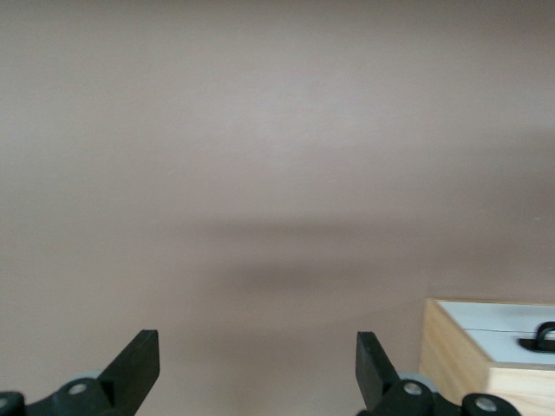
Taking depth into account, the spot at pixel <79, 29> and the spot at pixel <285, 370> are 27.0 inches apart.
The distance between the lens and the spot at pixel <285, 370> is 24.5 inches.
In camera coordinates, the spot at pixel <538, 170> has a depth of 21.6 inches.
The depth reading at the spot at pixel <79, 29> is 21.3 inches.
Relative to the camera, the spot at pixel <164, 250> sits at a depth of 23.5 inches.
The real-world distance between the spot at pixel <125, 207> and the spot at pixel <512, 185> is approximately 26.0 inches.
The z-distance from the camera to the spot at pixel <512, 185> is 21.8 inches.
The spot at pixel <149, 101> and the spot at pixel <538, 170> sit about 25.7 inches from each other.
